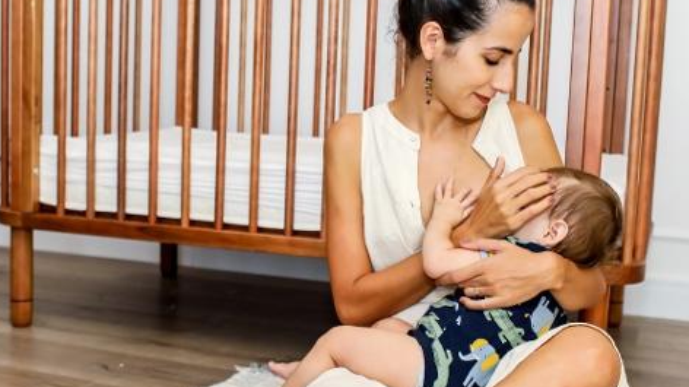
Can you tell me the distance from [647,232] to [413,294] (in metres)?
0.57

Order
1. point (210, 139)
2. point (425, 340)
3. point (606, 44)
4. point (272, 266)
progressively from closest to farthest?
1. point (425, 340)
2. point (606, 44)
3. point (210, 139)
4. point (272, 266)

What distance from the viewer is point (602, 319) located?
4.90 ft

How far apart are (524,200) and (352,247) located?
0.27 meters

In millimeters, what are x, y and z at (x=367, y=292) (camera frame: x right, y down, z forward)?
(31, 136, 1310)

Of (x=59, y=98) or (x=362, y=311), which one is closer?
(x=362, y=311)

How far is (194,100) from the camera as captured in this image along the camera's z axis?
267 cm

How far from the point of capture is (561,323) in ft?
4.26

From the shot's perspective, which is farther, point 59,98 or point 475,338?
point 59,98

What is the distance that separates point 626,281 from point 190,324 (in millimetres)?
1005

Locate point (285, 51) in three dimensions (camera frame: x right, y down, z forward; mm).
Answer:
(-167, -400, 2695)

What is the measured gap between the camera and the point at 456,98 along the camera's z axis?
1285 millimetres

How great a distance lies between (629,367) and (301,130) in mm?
1171

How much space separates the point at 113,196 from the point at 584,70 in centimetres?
98

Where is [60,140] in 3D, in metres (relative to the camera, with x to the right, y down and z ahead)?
(-0.58, -0.11, 1.95)

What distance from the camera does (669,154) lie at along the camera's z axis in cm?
234

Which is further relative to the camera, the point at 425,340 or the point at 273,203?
the point at 273,203

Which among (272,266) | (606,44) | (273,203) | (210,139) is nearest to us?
(606,44)

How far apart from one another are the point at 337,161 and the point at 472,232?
0.25 metres

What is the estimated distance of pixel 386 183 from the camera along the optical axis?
1362 mm

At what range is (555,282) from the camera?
1.19 metres

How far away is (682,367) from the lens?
1.93 metres

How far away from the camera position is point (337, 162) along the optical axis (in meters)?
1.38
